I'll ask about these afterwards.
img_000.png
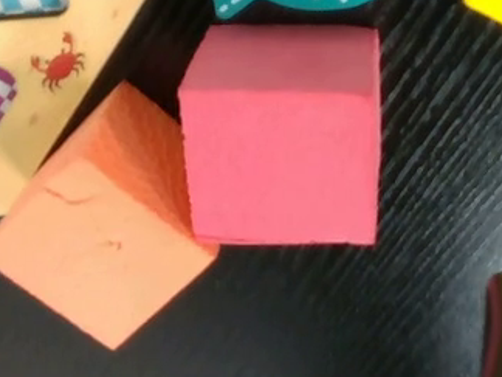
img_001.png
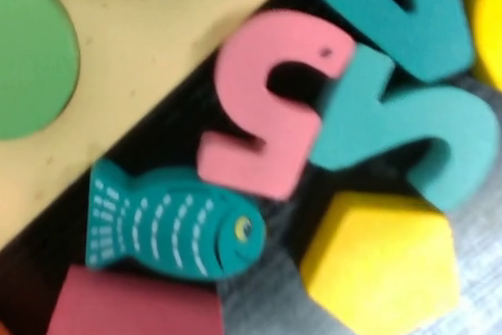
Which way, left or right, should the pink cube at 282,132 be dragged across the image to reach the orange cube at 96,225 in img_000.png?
Left.

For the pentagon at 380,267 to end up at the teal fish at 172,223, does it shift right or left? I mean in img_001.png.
Left.

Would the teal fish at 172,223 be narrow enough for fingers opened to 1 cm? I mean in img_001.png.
No.

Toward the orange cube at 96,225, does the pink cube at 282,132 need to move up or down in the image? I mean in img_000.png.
Down.

